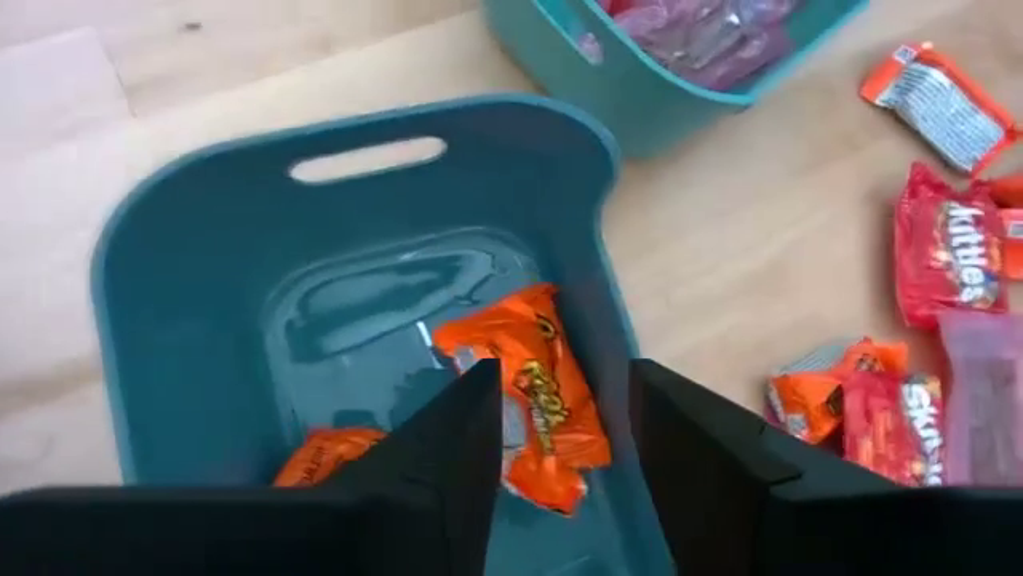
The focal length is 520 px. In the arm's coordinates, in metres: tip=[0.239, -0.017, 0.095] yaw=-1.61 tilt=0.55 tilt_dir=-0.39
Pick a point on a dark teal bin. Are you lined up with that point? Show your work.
Dark teal bin: pixel (275, 280)
Where the gripper would land: (504, 381)
Gap right in the picture ≈ -0.084 m
Gap up in the picture ≈ 0.038 m
Picture right, in the arm's axes = (cos(yaw), sin(yaw)) = (cos(-1.61), sin(-1.61)) = (-0.039, -0.999)
Picture up, in the arm's axes = (-sin(yaw), cos(yaw)) = (0.999, -0.039)
Move = gap right × picture right + gap up × picture up = -0.084 × (-0.039, -0.999) + 0.038 × (0.999, -0.039) = (0.041, 0.082) m
Goal = tip + move = (0.239, -0.017) + (0.041, 0.082) = (0.280, 0.065) m
Distance to move = √(0.041² + 0.082²) = 0.092 m
Lined up (within 0.02 m)? 0.092 ≥ 0.02, so no
